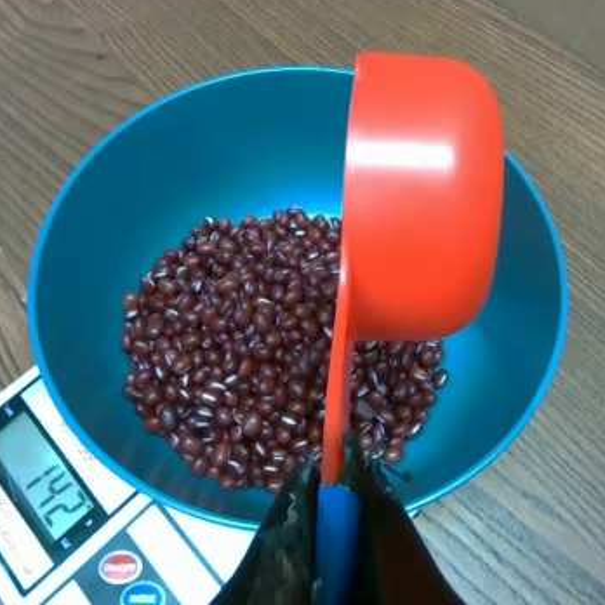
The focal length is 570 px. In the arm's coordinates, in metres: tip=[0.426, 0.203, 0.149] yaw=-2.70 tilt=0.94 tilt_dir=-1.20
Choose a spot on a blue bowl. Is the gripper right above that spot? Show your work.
Blue bowl: at (228, 152)
Where the gripper would land: (314, 557)
Gap right in the picture ~ -0.046 m
Gap up in the picture ~ 0.147 m
Picture right, in the arm's axes = (cos(yaw), sin(yaw)) = (cos(-2.70), sin(-2.70)) = (-0.904, -0.427)
Picture up, in the arm's axes = (-sin(yaw), cos(yaw)) = (0.427, -0.904)
Move = gap right * picture right + gap up * picture up = -0.046 * (-0.904, -0.427) + 0.147 * (0.427, -0.904) = (0.104, -0.113) m
Target = tip + move = (0.426, 0.203) + (0.104, -0.113) = (0.530, 0.090) m
Distance to move = sqrt(0.104**2 + (-0.113)**2) = 0.154 m
Lined up (within 0.02 m)? 0.154 >= 0.02, so no
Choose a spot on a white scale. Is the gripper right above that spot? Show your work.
White scale: at (73, 541)
Where the gripper would land: (314, 557)
Gap right in the picture ~ -0.092 m
Gap up in the picture ~ 0.002 m
Picture right, in the arm's axes = (cos(yaw), sin(yaw)) = (cos(-2.70), sin(-2.70)) = (-0.904, -0.427)
Picture up, in the arm's axes = (-sin(yaw), cos(yaw)) = (0.427, -0.904)
Move = gap right * picture right + gap up * picture up = -0.092 * (-0.904, -0.427) + 0.002 * (0.427, -0.904) = (0.084, 0.037) m
Target = tip + move = (0.426, 0.203) + (0.084, 0.037) = (0.510, 0.240) m
Distance to move = sqrt(0.084**2 + 0.037**2) = 0.092 m
Lined up (within 0.02 m)? 0.092 >= 0.02, so no
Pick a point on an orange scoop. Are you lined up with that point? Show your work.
Orange scoop: at (425, 150)
Where the gripper would land: (314, 557)
Gap right in the picture ~ 0.009 m
Gap up in the picture ~ 0.054 m
Picture right, in the arm's axes = (cos(yaw), sin(yaw)) = (cos(-2.70), sin(-2.70)) = (-0.904, -0.427)
Picture up, in the arm's axes = (-sin(yaw), cos(yaw)) = (0.427, -0.904)
Move = gap right * picture right + gap up * picture up = 0.009 * (-0.904, -0.427) + 0.054 * (0.427, -0.904) = (0.015, -0.053) m
Target = tip + move = (0.426, 0.203) + (0.015, -0.053) = (0.441, 0.150) m
Distance to move = sqrt(0.015**2 + (-0.053)**2) = 0.055 m
Lined up (within 0.02 m)? 0.055 >= 0.02, so no
